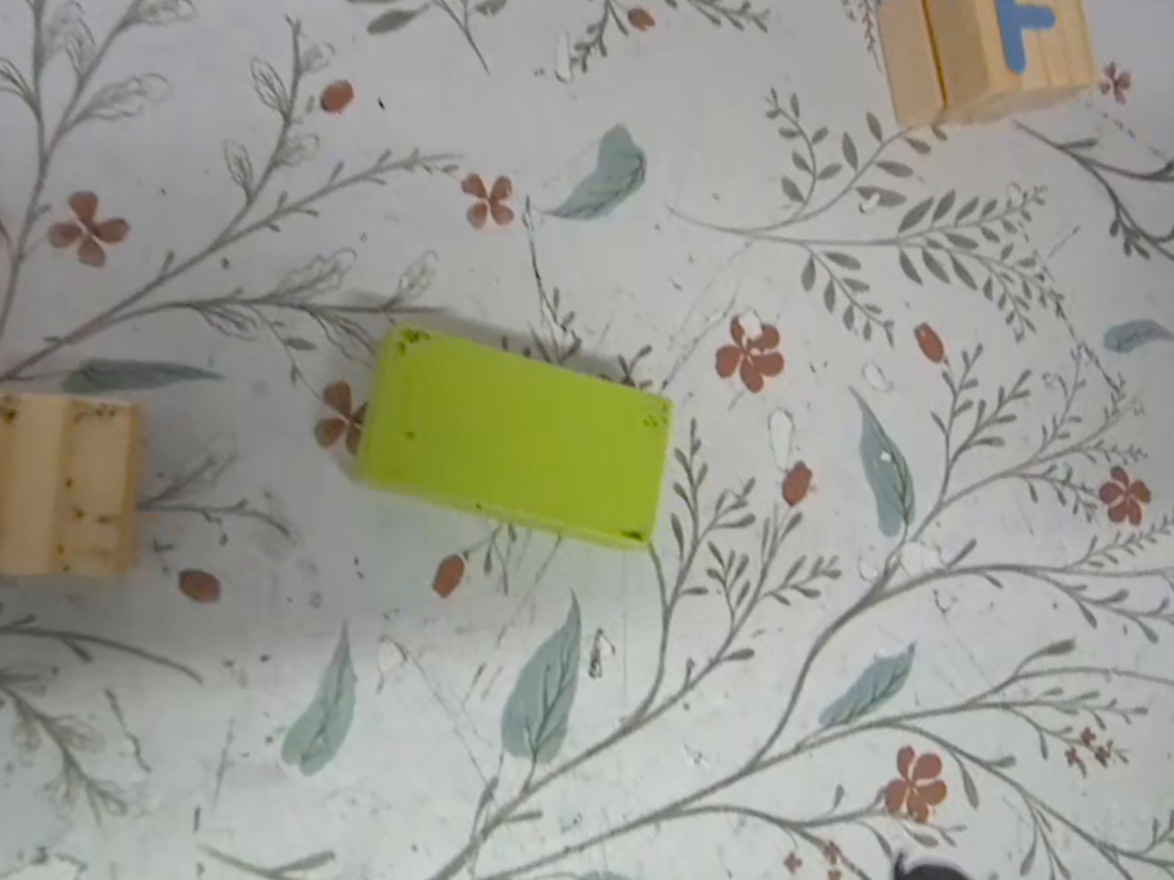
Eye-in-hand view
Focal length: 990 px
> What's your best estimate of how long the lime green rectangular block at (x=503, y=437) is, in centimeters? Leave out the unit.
6.1
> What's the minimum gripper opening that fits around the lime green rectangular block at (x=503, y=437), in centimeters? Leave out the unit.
3.0
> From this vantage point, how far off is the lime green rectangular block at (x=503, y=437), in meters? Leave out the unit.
0.194
